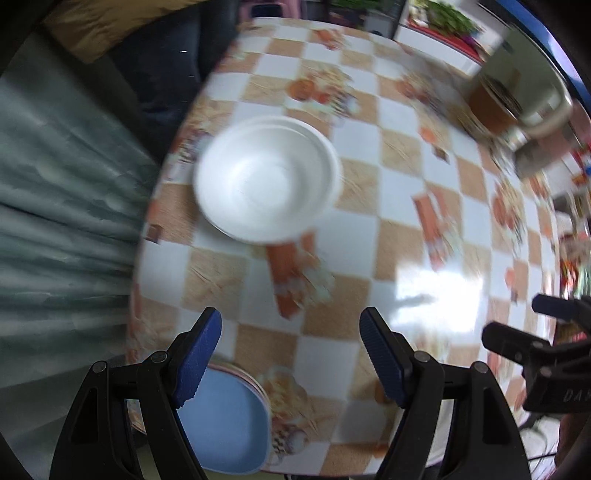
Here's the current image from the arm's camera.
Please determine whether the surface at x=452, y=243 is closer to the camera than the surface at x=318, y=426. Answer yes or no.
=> No.
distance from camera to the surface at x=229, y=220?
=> 194 mm.
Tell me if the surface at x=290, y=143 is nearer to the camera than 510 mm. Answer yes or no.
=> Yes.
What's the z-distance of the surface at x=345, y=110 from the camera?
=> 251 mm.
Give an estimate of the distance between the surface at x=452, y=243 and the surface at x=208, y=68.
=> 532 mm.
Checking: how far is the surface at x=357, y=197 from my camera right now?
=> 232 mm.
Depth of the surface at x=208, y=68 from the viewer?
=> 338 mm.
